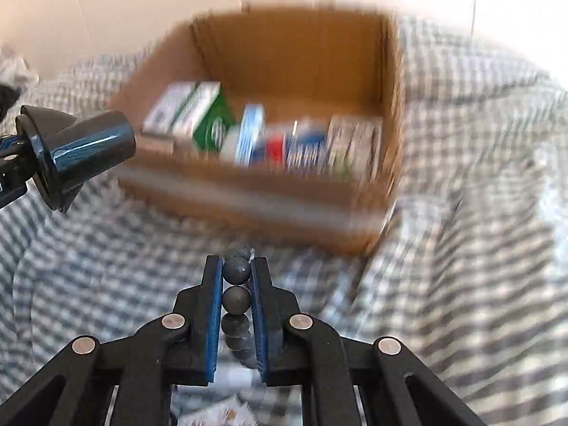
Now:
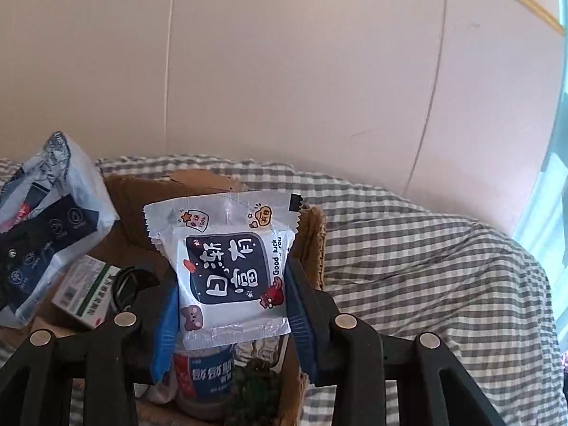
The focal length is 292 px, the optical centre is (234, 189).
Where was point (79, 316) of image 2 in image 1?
[170, 128]
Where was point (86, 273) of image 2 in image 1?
[176, 96]
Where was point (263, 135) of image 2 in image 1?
out of view
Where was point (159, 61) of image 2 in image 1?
out of view
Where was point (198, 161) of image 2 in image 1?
hidden
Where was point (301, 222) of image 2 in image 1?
[376, 29]
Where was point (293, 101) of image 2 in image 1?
out of view
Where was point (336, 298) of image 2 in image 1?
[421, 116]
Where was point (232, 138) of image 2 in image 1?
out of view
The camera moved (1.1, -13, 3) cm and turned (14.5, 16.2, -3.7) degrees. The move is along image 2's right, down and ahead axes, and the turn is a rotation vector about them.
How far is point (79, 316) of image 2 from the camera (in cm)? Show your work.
In image 1: (170, 128)
Lens distortion: too large to triangulate
Depth by eye ≈ 25.0 cm
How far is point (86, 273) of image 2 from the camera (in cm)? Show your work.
In image 1: (176, 96)
Lens distortion: too large to triangulate
Depth by eye ≈ 28.7 cm
